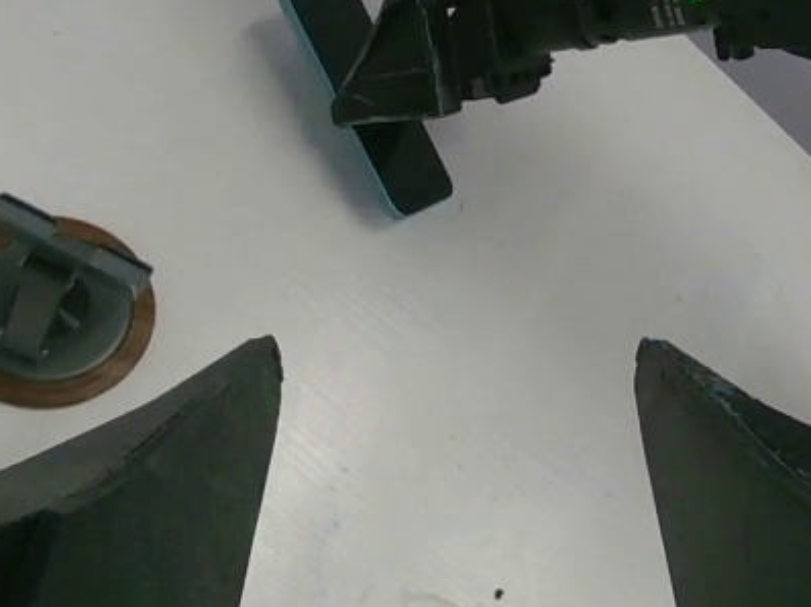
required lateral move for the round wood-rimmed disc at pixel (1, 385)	Left
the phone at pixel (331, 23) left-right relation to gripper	Left
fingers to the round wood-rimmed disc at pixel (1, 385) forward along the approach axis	10.1 cm
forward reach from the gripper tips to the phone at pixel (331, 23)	32.0 cm
